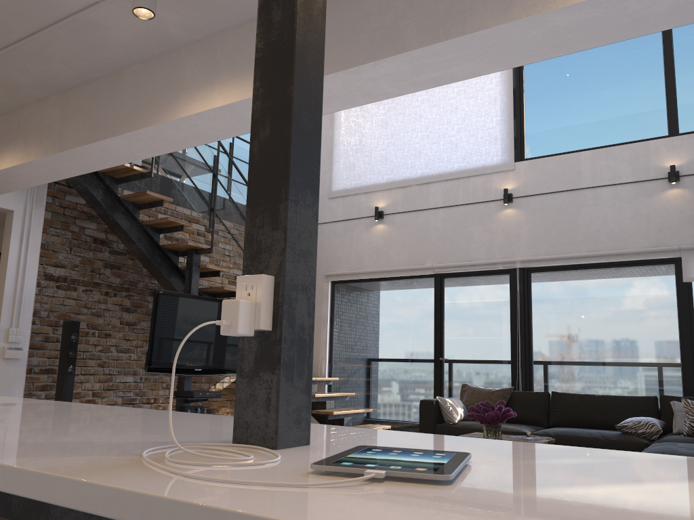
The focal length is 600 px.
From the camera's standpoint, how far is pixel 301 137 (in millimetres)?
1123

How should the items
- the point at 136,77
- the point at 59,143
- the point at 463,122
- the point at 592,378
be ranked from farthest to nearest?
the point at 463,122, the point at 592,378, the point at 59,143, the point at 136,77

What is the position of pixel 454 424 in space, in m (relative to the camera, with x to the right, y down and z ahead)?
(1.02, 1.48, 5.72)

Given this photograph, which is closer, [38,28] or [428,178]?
[38,28]

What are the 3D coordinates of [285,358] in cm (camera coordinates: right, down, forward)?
(-11, 15, 104)

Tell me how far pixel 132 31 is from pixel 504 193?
4.70 meters

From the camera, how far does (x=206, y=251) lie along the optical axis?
19.6 feet

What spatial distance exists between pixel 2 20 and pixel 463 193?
5.25 metres

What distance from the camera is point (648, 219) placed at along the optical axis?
243 inches

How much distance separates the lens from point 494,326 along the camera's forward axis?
6.95 meters

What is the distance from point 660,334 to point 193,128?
4.97 meters

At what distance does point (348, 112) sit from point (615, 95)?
11.4ft

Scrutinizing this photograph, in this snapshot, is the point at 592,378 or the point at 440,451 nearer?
the point at 440,451

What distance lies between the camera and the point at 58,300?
563cm

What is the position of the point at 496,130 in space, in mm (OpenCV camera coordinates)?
(1794, -1670, 7216)

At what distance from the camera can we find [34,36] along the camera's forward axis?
11.1 feet

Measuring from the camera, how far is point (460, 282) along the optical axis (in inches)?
286

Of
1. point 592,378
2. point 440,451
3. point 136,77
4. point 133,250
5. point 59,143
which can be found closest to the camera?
point 440,451

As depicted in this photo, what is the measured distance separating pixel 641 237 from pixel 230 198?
4270mm

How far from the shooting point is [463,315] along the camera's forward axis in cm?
718

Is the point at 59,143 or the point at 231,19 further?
the point at 59,143

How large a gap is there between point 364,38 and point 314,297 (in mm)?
1986

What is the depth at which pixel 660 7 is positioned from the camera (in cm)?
226
